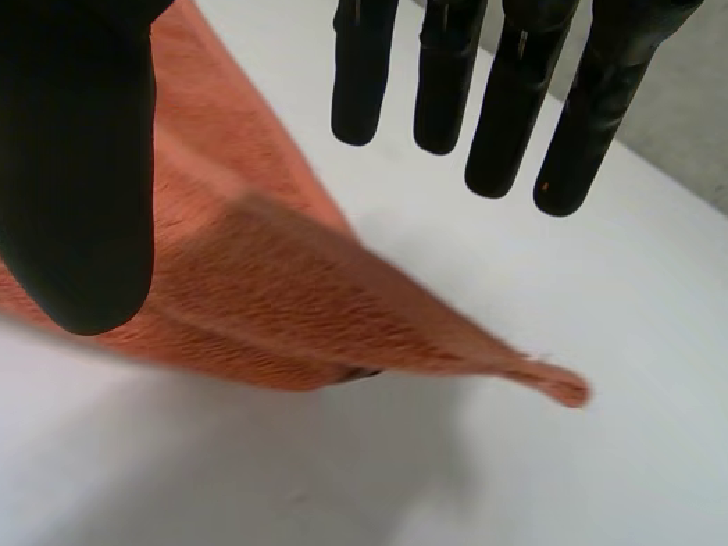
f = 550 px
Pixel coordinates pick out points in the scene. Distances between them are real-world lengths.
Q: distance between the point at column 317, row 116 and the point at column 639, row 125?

roughly 37.8 centimetres

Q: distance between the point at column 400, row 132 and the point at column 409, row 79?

roughly 9.6 centimetres

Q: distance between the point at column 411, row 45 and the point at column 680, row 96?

roughly 26.8 centimetres

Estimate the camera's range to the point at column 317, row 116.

About 36.0 centimetres.

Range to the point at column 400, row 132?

About 38.3 centimetres from the camera.

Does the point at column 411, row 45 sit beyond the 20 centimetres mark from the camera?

Yes

